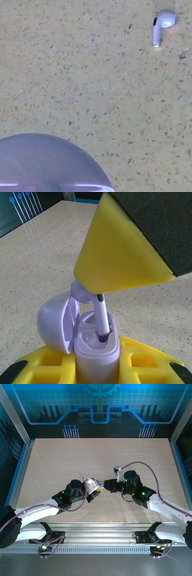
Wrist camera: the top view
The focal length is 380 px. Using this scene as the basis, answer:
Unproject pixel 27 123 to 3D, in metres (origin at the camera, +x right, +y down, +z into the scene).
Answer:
(-0.070, 0.028, 0.390)

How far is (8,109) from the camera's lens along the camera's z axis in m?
0.415

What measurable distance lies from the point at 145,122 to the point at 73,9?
16.3cm

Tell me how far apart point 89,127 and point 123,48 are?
0.079m

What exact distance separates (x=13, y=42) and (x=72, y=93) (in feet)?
0.425

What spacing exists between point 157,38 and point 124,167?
0.359 ft

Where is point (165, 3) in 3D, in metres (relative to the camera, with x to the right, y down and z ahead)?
(0.061, -0.082, 0.347)

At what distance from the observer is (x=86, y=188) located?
10.6 centimetres

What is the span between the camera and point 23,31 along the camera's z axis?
45.2 centimetres

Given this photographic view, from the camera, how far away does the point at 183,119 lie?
0.300 metres

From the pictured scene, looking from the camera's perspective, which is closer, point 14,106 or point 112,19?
point 112,19

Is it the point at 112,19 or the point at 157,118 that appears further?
the point at 112,19

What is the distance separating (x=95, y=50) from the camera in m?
0.375

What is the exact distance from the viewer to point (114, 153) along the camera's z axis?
1.056 ft

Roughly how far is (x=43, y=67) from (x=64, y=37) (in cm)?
3.8

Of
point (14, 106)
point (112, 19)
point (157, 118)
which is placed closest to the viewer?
point (157, 118)

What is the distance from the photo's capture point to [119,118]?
0.331 metres

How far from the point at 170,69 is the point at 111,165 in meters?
0.091

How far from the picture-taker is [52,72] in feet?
1.305

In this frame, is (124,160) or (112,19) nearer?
(124,160)

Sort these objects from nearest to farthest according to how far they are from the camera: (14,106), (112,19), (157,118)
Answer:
(157,118) < (112,19) < (14,106)

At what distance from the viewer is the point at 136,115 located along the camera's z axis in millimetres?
323

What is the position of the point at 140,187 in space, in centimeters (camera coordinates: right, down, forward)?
(3.2, 6.8, 29.9)
